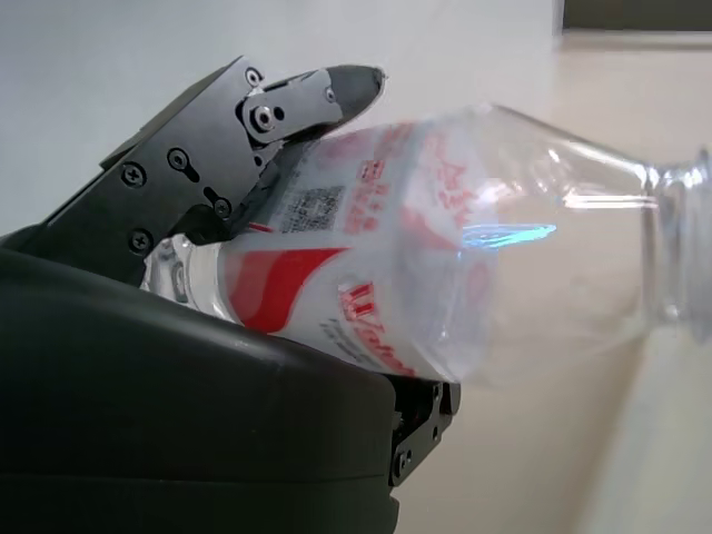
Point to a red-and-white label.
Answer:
(334,278)

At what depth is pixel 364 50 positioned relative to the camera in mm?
348
